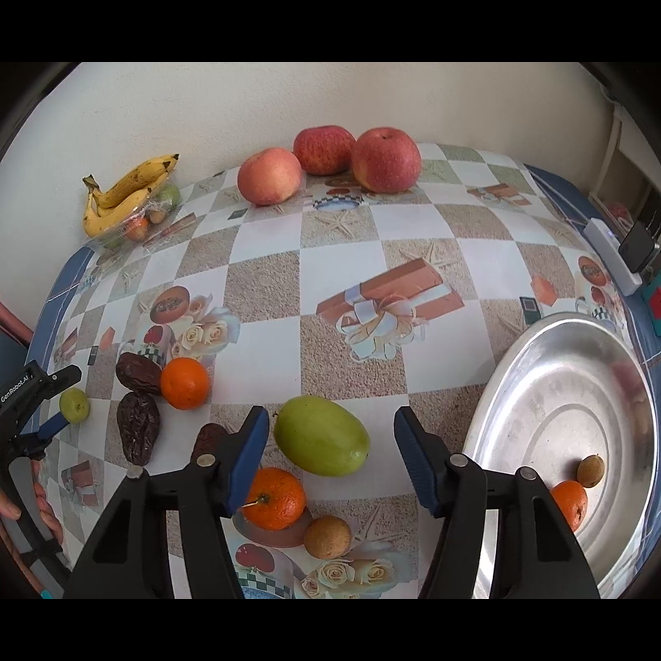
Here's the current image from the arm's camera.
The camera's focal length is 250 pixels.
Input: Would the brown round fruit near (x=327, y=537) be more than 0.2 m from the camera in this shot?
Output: no
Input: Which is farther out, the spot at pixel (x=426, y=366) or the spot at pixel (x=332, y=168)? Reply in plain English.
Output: From the camera's viewpoint, the farther of the spot at pixel (x=426, y=366) and the spot at pixel (x=332, y=168) is the spot at pixel (x=332, y=168).
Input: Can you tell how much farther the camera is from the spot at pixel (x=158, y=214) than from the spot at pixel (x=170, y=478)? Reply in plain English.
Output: The depth of the spot at pixel (x=158, y=214) exceeds that of the spot at pixel (x=170, y=478) by 0.199 m.
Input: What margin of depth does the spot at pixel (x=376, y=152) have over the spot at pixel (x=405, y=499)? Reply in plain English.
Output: The spot at pixel (x=376, y=152) is more remote from the camera than the spot at pixel (x=405, y=499) by 0.065 m.
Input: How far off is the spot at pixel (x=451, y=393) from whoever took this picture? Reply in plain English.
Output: By my estimate, the spot at pixel (x=451, y=393) is 0.138 m from the camera.
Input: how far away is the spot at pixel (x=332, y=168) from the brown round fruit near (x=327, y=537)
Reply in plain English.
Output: Between the brown round fruit near (x=327, y=537) and the spot at pixel (x=332, y=168), the distance is 0.332 m.
